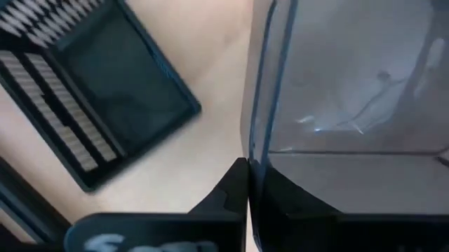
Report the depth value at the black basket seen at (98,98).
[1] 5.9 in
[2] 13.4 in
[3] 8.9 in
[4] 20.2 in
3
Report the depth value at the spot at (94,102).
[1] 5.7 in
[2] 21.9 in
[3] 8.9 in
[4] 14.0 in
3
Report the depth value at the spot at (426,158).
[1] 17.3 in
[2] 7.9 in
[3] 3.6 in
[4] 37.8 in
2
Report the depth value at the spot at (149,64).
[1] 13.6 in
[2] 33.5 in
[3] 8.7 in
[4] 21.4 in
3
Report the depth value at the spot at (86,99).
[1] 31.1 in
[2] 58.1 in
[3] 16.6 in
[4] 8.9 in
4
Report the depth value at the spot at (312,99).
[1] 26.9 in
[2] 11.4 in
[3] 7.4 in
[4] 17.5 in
3
